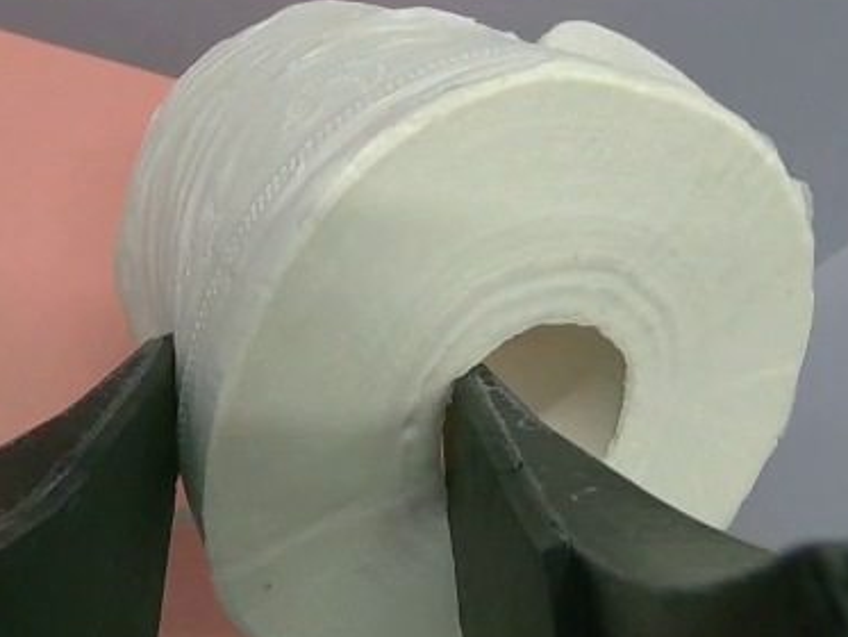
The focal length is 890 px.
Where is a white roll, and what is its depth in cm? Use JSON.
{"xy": [383, 199], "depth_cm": 11.6}
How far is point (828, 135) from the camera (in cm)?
61.9
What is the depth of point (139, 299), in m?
0.170
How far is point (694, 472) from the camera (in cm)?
15.8
